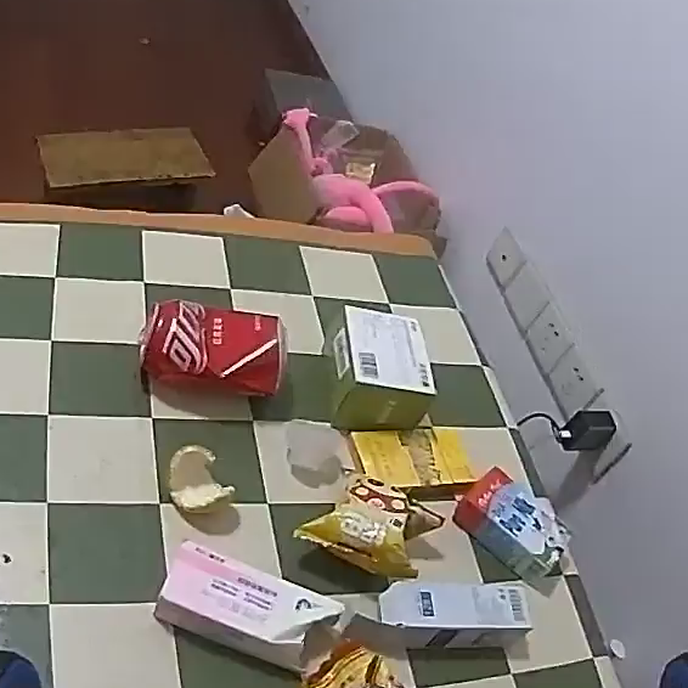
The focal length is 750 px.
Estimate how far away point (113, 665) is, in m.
0.417
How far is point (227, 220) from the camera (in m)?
0.696
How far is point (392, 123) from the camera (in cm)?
160.1
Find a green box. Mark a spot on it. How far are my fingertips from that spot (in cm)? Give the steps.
Where the fingertips would meet: pixel (347, 635), depth ≈ 13.1 cm
Green box: pixel (384, 384), depth ≈ 54.6 cm
Forward = object depth − fingertip depth = 54.6 − 13.1 = 41.5 cm
Right of the fingertips ≈ 2.7 cm
Down from the fingertips ≈ -7.6 cm
Distance = √(forward² + right² + down²) = √(41.5² + 2.7² + (-7.6)²) = 42.3 cm
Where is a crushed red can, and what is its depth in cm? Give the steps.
Location: (195, 345)
Edges: (141, 338), (284, 355)
Apparent span = √((284 − 141)² + (355 − 338)²) = 144 px
True span ≈ 10.5 cm
Distance from the camera = focal length × true span ÷ apparent span = 750 × 10.5 ÷ 144 = 54.7 cm
